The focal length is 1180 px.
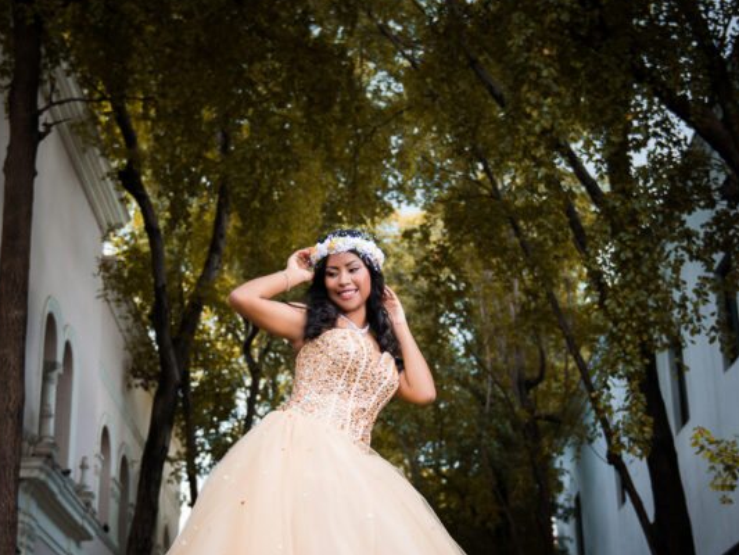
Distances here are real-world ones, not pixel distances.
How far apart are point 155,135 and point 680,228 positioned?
6.54 metres

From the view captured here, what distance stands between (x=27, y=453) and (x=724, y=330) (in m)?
10.7

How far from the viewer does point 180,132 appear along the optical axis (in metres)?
12.7

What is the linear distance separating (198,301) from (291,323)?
9.94 metres

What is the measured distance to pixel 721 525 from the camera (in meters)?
16.7

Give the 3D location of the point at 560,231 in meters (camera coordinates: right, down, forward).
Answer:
(2.37, -0.57, 14.83)

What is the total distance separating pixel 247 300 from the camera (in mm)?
5080

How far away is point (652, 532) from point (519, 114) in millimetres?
5089

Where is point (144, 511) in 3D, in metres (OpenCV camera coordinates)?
(-2.68, 2.79, 13.94)

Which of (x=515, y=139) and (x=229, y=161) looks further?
(x=229, y=161)

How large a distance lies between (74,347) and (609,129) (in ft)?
46.7

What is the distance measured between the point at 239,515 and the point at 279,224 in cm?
1117

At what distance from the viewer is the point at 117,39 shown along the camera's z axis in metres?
10.8

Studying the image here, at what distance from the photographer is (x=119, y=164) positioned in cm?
1551

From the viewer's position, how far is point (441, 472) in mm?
25372

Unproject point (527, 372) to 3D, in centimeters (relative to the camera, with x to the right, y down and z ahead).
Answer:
(308, 186, 2310)

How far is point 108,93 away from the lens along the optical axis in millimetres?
11993

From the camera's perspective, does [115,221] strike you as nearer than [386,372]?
No

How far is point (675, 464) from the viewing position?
37.7 ft

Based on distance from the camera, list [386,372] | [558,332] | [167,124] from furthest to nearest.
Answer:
[558,332], [167,124], [386,372]

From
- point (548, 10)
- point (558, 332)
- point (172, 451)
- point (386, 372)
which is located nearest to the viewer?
point (386, 372)

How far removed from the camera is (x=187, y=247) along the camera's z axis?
62.9 feet

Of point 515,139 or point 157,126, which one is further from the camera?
point 157,126
